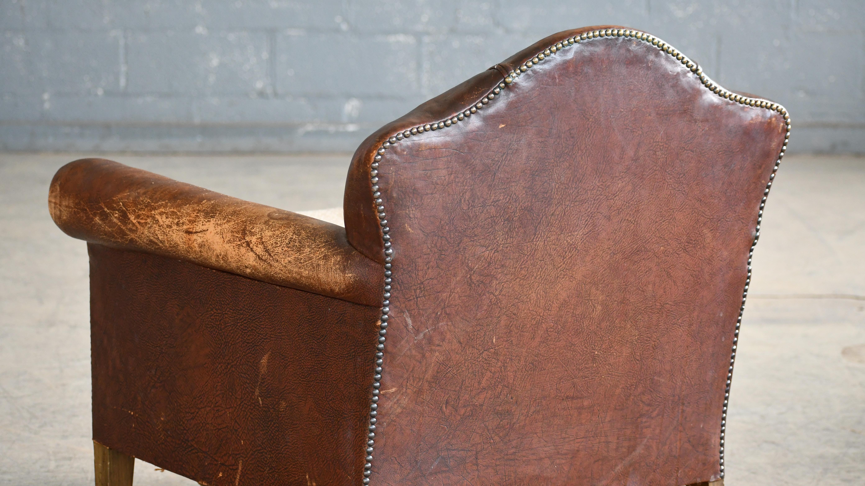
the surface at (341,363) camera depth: 109.4 centimeters
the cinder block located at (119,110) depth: 360.4 centimeters
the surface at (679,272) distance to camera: 115.9 centimeters
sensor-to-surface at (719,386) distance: 122.3 centimeters
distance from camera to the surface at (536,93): 104.2 centimeters
